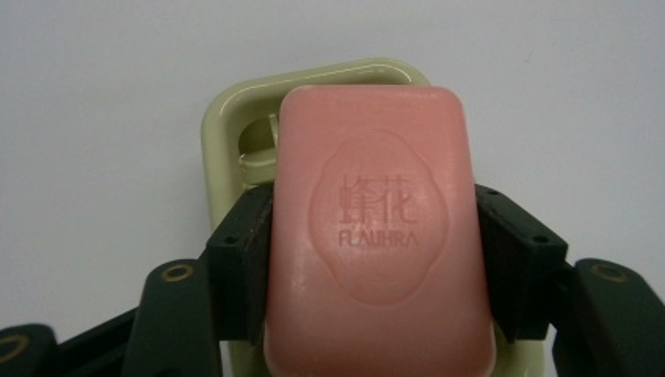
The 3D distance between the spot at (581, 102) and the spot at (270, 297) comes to 173 millimeters.
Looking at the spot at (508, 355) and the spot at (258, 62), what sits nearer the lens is the spot at (508, 355).
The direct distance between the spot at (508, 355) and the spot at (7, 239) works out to 176 millimeters.
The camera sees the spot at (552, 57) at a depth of 173 millimeters.
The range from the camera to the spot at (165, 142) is 148 millimeters.
